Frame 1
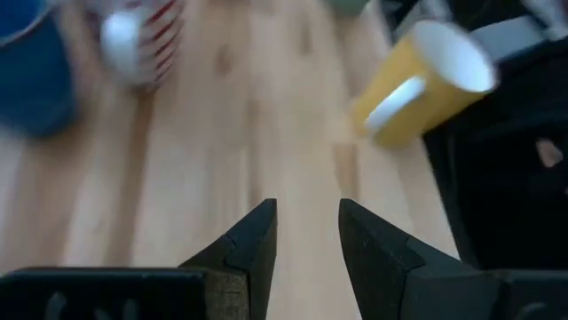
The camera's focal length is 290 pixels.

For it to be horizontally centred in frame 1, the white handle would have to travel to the left.
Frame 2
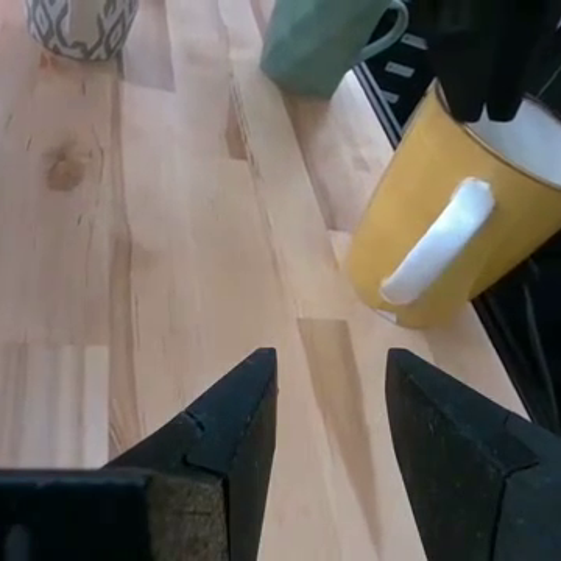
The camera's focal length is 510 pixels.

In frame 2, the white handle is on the right.
